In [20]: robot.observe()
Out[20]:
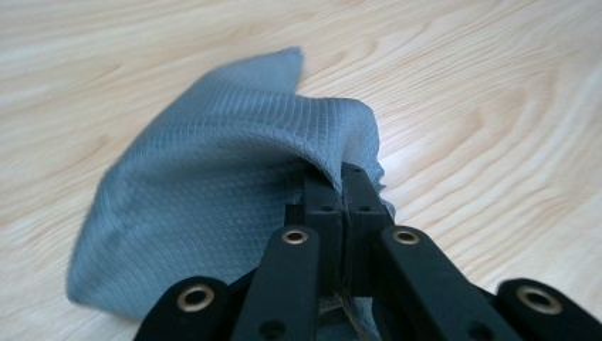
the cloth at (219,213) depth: 138 millimetres
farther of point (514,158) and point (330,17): point (330,17)
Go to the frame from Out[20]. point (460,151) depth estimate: 197 millimetres
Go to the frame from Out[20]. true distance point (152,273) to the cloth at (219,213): 35 millimetres
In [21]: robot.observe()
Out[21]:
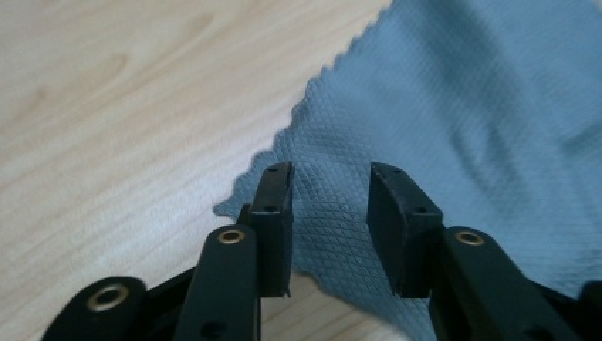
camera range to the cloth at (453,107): 141 millimetres
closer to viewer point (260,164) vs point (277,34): point (260,164)
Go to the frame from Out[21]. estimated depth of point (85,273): 121 millimetres
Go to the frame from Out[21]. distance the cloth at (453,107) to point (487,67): 29 millimetres
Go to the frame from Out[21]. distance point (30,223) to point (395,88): 170 millimetres
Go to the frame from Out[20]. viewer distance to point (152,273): 123 millimetres
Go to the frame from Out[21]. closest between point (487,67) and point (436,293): point (436,293)
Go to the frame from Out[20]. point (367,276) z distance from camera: 81 millimetres
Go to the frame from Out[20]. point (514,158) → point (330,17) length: 184 millimetres
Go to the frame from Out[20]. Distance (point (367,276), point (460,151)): 150 millimetres
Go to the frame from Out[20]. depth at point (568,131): 215 millimetres
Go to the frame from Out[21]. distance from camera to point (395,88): 143 millimetres
